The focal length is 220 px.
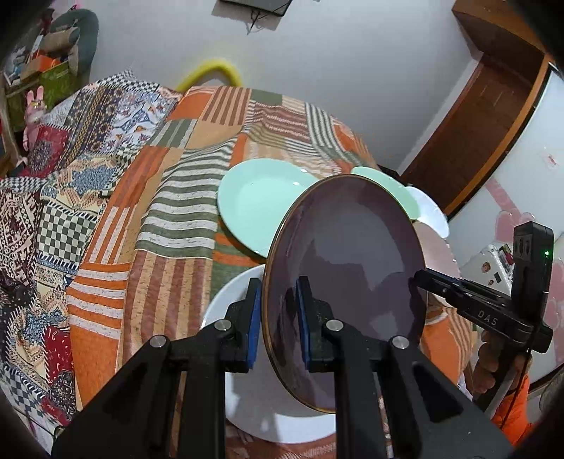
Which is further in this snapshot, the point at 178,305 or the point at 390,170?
the point at 390,170

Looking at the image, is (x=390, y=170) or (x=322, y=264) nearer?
(x=322, y=264)

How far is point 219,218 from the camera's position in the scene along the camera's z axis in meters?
0.259

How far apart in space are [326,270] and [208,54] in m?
1.431

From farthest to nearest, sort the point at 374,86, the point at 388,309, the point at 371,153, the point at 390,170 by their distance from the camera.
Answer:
the point at 390,170 > the point at 371,153 > the point at 374,86 > the point at 388,309

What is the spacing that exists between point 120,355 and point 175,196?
0.211m

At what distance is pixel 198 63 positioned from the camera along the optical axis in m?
0.977

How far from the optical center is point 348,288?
0.519ft

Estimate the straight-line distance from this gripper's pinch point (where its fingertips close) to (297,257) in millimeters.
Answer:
20

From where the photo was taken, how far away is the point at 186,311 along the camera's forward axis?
0.602ft

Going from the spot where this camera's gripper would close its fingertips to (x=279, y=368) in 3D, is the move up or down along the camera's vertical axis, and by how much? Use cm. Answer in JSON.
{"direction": "down", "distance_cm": 4.0}

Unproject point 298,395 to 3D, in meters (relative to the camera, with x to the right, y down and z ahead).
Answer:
(0.009, 0.096, 0.098)

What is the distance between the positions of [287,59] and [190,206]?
137.4 centimetres

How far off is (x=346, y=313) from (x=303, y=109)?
0.704 m

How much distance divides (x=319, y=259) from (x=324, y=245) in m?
0.012

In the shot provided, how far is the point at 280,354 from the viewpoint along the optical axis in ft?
0.336

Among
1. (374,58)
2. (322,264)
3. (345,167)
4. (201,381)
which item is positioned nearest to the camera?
(201,381)

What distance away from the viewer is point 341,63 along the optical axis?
1173mm

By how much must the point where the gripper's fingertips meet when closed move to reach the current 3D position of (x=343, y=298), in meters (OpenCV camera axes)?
(0.046, 0.018, 0.022)

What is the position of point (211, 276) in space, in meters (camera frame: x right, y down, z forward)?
(-0.073, 0.050, 0.211)

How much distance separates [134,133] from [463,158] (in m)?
2.355

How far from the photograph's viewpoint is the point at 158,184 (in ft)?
1.008

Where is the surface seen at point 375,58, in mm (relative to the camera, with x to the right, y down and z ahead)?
(700, -1275, 1148)

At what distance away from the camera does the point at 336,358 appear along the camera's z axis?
0.065 meters

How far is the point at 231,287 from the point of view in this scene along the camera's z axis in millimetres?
197

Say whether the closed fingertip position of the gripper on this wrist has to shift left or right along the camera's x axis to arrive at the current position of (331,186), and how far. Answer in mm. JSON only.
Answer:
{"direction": "right", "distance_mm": 36}

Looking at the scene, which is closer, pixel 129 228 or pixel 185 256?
pixel 185 256
